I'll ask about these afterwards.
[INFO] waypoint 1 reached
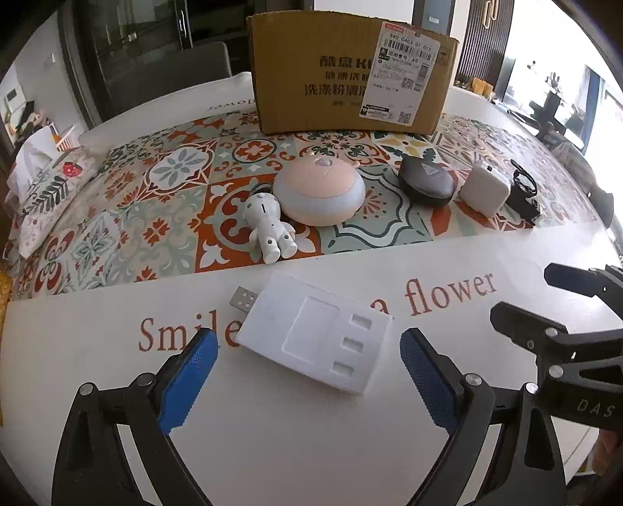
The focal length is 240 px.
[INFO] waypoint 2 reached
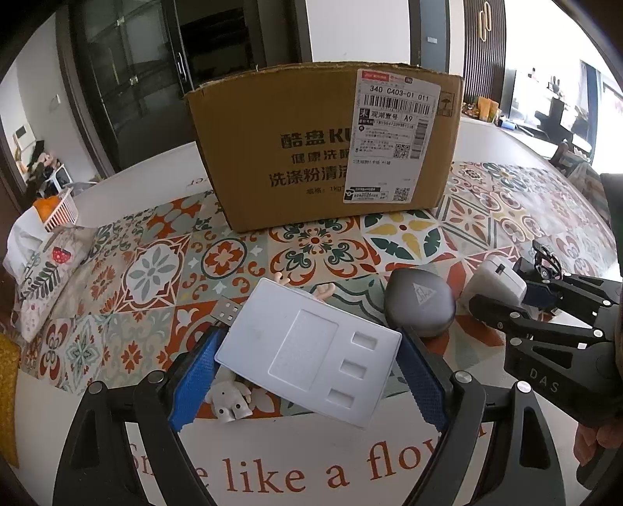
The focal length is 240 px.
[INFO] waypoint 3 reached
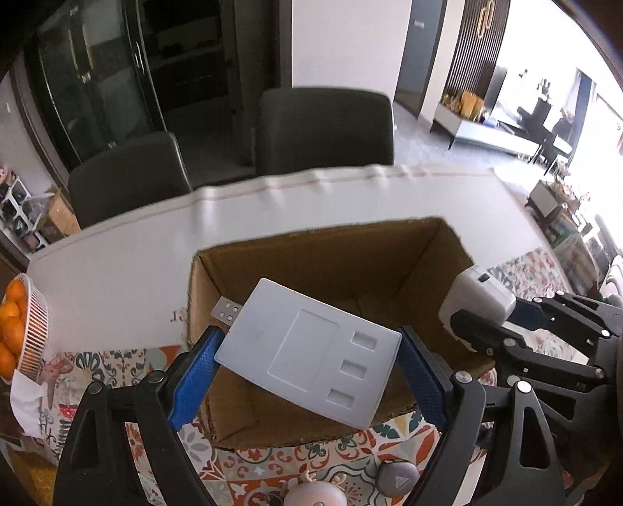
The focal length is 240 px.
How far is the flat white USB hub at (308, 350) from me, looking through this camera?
9.9 centimeters
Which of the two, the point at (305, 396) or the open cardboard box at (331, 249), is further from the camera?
the open cardboard box at (331, 249)
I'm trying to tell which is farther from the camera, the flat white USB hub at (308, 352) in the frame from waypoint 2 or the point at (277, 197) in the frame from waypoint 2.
the point at (277, 197) in the frame from waypoint 2
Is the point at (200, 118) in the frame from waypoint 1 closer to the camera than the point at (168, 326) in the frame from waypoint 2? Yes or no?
no
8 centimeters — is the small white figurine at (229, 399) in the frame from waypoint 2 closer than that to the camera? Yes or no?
no
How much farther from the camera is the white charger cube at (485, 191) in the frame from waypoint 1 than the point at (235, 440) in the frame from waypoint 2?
5.1 centimeters
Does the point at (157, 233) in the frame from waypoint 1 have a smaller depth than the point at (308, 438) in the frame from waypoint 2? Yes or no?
no
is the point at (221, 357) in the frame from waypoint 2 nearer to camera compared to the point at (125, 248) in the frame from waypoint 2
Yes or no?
yes
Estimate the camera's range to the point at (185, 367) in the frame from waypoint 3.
7.7 centimeters
